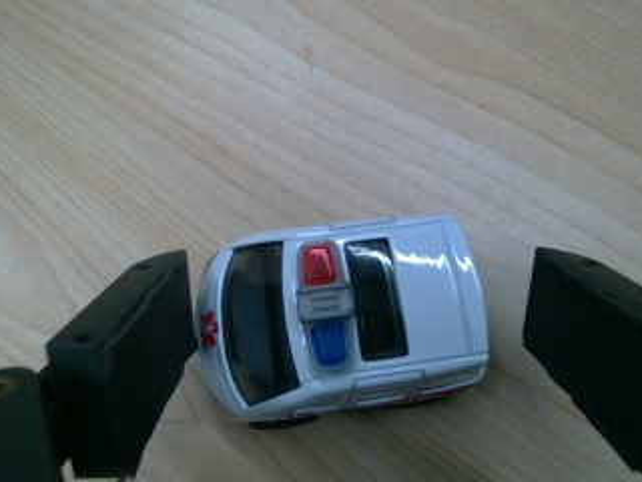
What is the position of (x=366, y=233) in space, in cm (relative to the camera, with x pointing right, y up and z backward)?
(0.8, 0.1, -7.9)

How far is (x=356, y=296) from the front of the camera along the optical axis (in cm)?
7.5

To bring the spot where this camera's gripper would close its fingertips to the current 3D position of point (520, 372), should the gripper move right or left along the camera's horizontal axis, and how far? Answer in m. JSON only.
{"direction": "right", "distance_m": 0.042}

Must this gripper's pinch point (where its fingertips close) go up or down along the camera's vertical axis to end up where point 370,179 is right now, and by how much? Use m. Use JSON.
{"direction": "up", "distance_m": 0.026}

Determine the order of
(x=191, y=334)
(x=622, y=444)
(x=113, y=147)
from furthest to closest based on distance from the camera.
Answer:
1. (x=113, y=147)
2. (x=191, y=334)
3. (x=622, y=444)

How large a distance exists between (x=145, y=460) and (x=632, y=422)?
0.101 metres

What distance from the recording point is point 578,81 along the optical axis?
0.430ft

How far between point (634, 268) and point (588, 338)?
0.058m

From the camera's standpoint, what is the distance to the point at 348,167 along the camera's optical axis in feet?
0.405

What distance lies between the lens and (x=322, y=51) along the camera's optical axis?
5.25 inches

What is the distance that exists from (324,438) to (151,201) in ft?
0.253

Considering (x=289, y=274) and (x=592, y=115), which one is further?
(x=592, y=115)

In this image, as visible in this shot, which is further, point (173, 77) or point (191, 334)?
point (173, 77)

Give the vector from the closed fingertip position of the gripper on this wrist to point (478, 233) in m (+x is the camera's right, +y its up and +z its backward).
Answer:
(0.034, 0.010, -0.006)

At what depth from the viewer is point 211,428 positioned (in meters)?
0.106

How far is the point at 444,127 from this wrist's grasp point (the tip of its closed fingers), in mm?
52

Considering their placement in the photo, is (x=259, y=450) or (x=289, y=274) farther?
(x=259, y=450)

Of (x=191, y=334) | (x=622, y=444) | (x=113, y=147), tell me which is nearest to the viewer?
(x=622, y=444)

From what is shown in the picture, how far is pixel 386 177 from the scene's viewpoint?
12.3cm

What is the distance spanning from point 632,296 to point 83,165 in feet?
0.435

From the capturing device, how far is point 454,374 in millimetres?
75

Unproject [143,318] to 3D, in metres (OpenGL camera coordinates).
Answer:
(-0.028, -0.012, -0.068)

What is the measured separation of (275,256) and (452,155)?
68 millimetres

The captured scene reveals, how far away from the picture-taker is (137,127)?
12.6cm

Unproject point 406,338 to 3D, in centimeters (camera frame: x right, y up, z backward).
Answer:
(1.5, -1.7, -7.4)

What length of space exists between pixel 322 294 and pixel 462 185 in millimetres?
69

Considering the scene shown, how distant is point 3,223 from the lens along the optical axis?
0.118m
